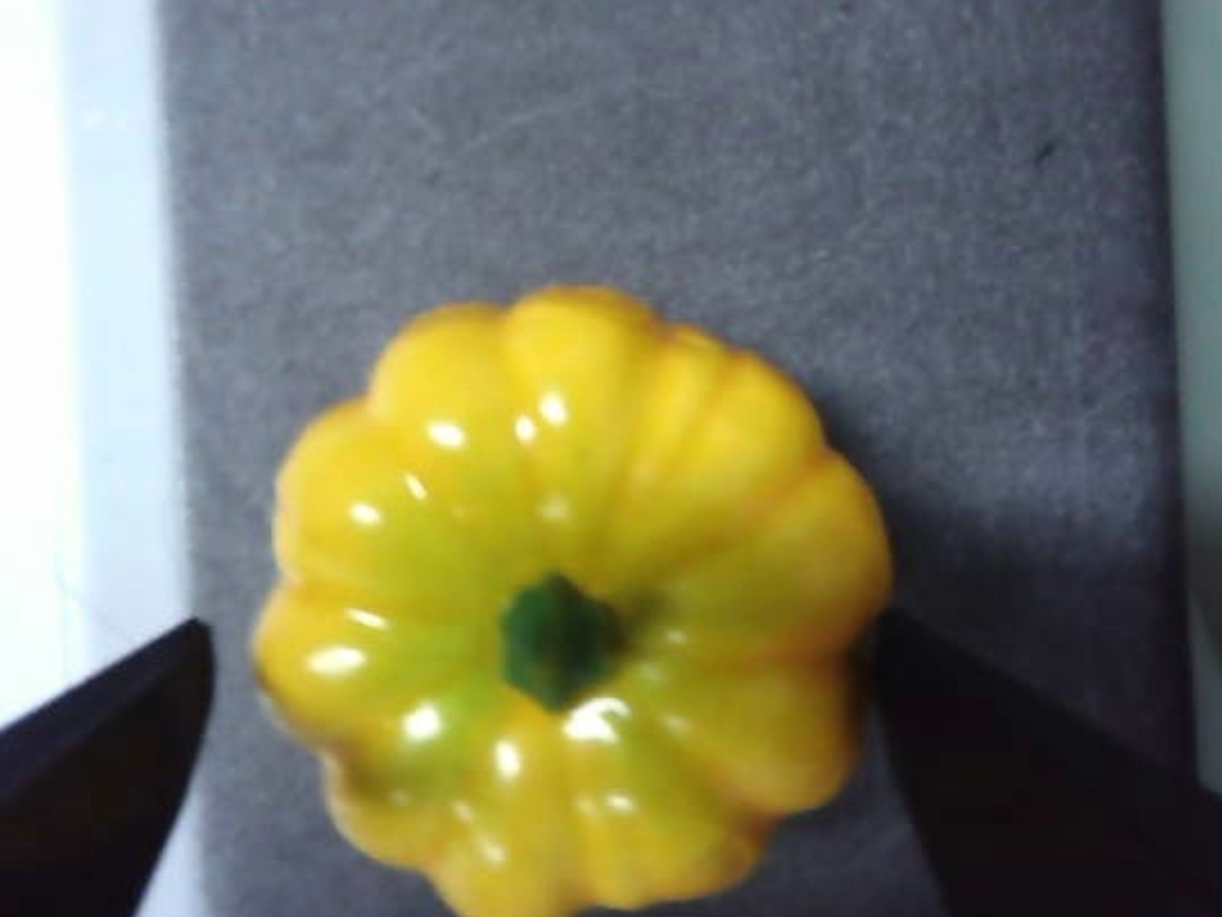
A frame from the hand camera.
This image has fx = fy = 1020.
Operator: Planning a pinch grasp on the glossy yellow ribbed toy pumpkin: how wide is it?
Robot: My estimate is 7.2 centimetres.
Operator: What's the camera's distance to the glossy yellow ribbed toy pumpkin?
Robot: About 10.6 centimetres from the camera.
